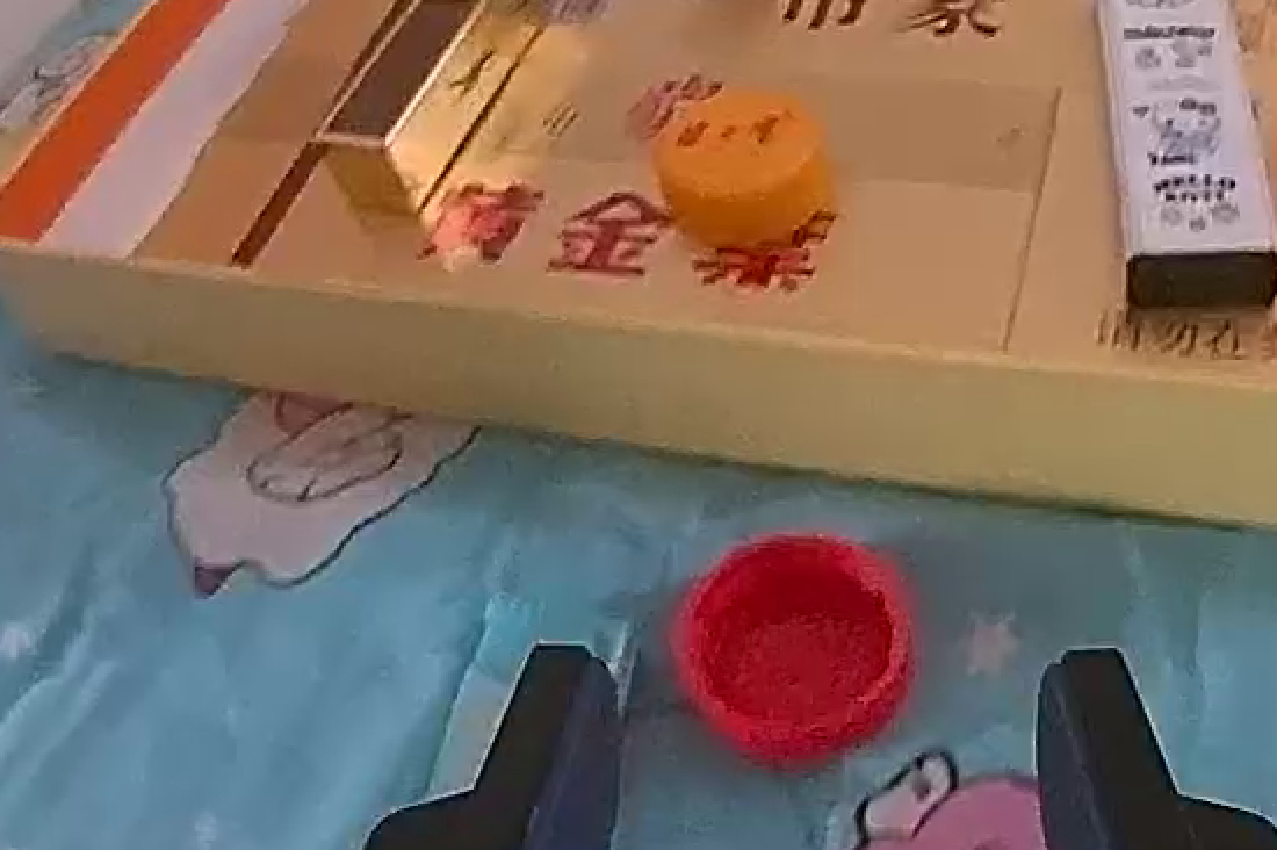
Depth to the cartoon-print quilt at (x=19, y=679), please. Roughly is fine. approx. 0.20 meters
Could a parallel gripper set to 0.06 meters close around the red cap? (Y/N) Y
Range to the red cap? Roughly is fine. approx. 0.19 meters
